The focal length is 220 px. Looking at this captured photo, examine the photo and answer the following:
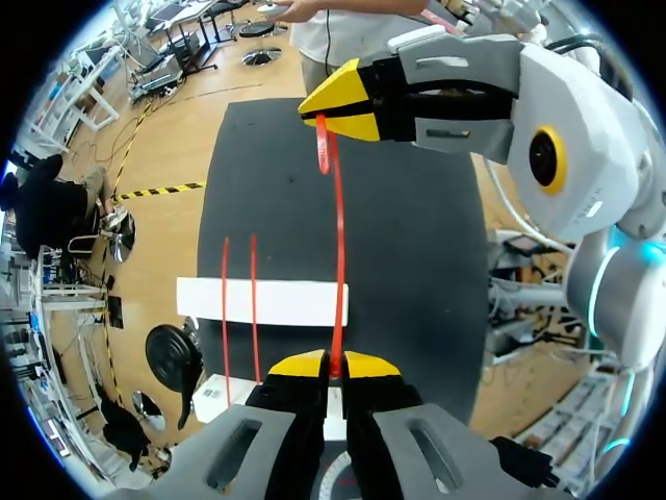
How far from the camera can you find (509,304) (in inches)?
39.44

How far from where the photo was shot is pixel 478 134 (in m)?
0.091

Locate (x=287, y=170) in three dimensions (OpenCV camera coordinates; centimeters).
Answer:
(-10.7, -18.6, 43.7)

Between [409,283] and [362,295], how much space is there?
10.4cm

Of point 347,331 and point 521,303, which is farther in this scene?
point 521,303

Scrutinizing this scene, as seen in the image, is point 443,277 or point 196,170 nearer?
point 443,277

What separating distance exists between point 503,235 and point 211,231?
1.350 m

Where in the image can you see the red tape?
(339,228)

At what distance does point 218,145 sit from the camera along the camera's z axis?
0.420 meters

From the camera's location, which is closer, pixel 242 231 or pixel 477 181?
pixel 242 231

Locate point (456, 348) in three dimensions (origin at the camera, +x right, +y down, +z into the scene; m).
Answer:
(0.286, 0.220, 0.447)

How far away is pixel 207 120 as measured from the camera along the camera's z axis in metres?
1.185

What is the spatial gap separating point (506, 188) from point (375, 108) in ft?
6.721

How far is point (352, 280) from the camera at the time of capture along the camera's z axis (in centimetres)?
43.2

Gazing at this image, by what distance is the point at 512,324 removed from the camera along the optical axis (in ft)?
3.280

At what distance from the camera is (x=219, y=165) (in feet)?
1.369

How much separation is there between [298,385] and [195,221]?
1383 mm

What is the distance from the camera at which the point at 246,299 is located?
0.300 m
